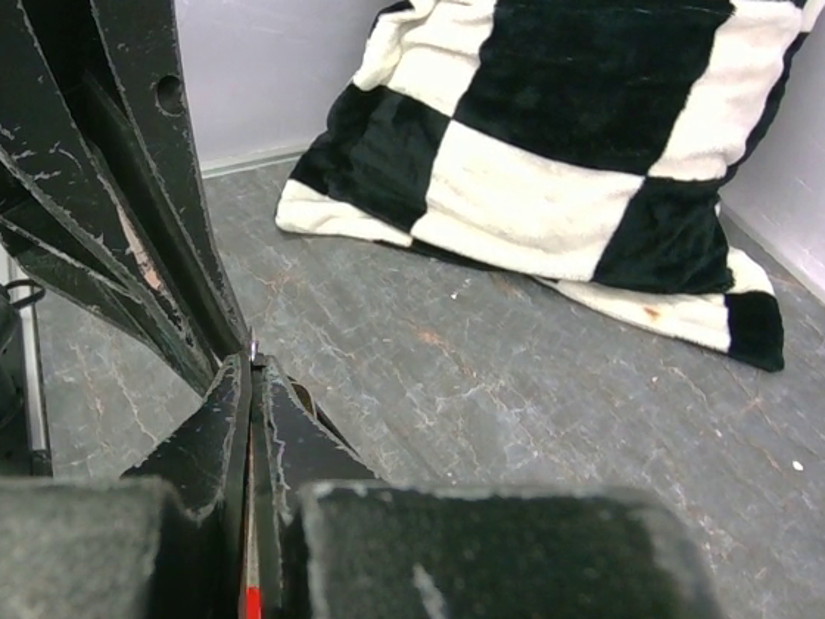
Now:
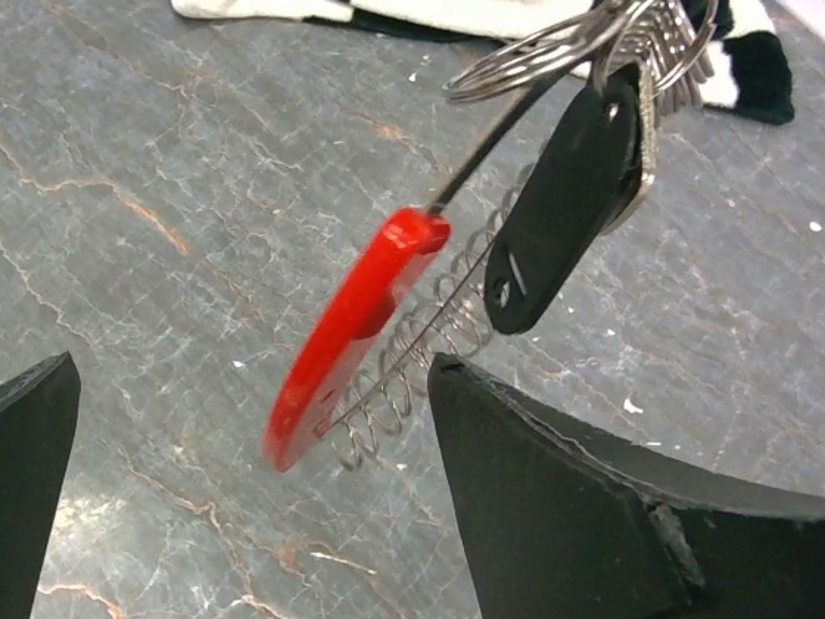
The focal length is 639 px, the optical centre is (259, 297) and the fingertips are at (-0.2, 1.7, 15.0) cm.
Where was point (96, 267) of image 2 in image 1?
[188, 411]
